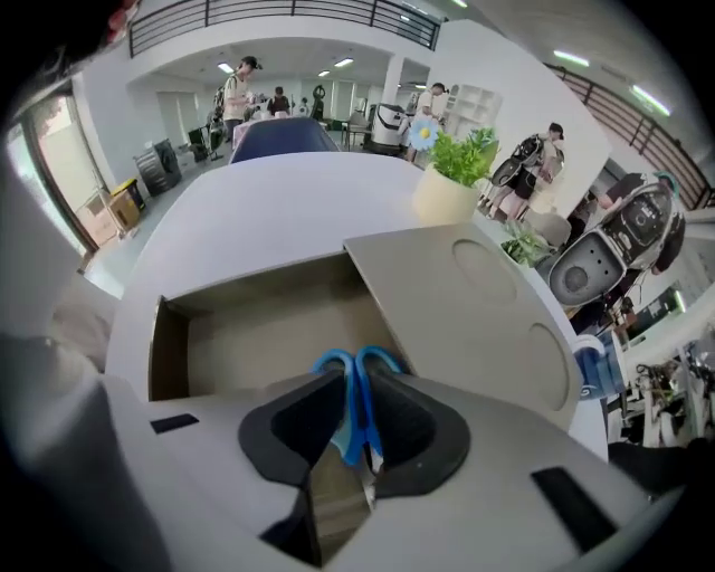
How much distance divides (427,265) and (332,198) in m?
0.21

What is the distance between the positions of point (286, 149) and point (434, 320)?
0.73 metres

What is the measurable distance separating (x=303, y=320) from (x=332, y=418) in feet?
0.25

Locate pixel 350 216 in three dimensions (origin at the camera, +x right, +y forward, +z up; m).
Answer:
(-0.012, 0.227, 0.100)

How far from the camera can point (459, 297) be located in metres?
0.11

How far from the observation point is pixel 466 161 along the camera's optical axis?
0.17 meters

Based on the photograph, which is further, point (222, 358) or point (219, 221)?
point (219, 221)

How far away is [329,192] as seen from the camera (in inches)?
10.42

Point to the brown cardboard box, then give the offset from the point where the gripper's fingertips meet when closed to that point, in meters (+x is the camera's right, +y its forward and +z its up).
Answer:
[258, 330], offset (-0.073, 0.015, 0.019)

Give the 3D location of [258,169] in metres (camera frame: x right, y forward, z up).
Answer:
(-0.230, 0.308, 0.272)

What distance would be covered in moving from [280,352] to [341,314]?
0.06 meters

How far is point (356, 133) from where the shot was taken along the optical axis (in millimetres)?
2821

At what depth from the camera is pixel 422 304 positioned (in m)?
0.10

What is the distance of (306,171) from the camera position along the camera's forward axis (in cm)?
31.4

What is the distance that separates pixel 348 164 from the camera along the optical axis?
14.50 inches

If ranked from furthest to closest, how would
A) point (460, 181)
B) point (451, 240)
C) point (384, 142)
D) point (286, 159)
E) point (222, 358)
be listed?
point (384, 142) > point (286, 159) > point (460, 181) > point (451, 240) > point (222, 358)

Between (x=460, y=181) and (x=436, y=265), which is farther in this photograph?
(x=460, y=181)

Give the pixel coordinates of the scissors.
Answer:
(336, 356)

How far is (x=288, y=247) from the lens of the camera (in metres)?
0.18
